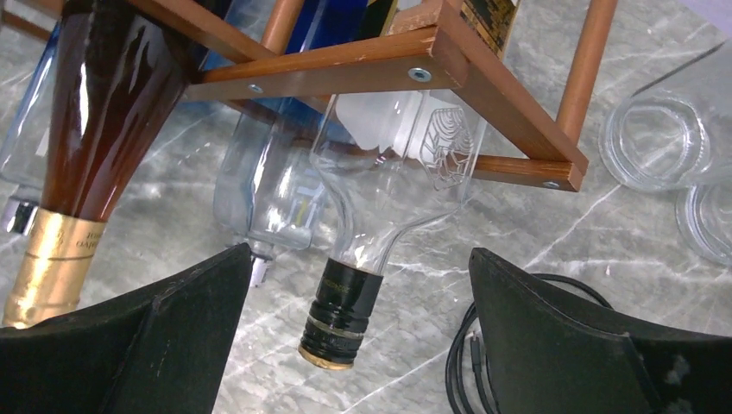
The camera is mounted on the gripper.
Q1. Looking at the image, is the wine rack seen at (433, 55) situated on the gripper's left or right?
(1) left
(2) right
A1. 2

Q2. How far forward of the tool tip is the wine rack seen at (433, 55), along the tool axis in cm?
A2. 1.8 centimeters

